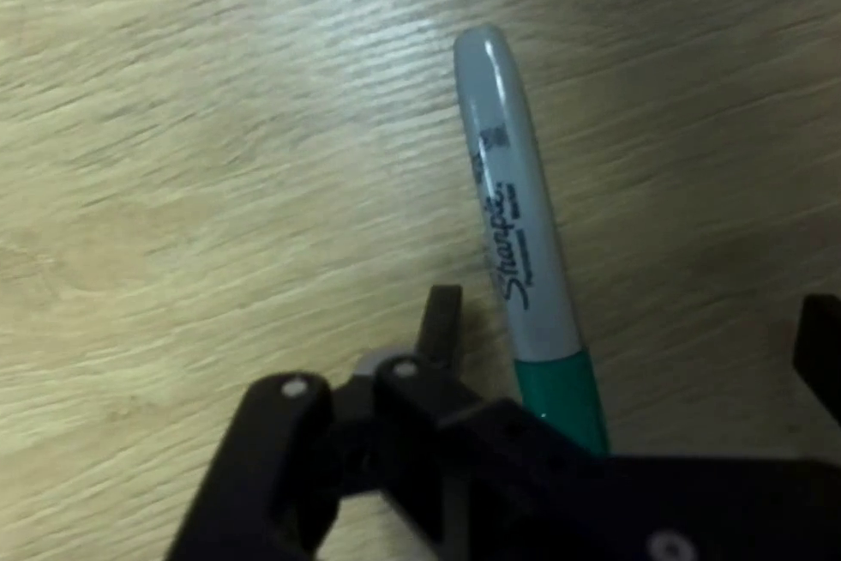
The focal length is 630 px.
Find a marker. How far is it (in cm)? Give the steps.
Position in the image: (553, 366)
Edges: (488, 253), (557, 236)
Size in the image = sqrt((557 - 488)^2 + (253 - 236)^2) = 71 px
Real size: about 1.9 cm
Depth = focal length * real size / size in the image = 630 * 1.9 / 71 = 16.9 cm
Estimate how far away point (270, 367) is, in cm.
18.5
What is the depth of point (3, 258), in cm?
18.1
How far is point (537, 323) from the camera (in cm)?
16.6
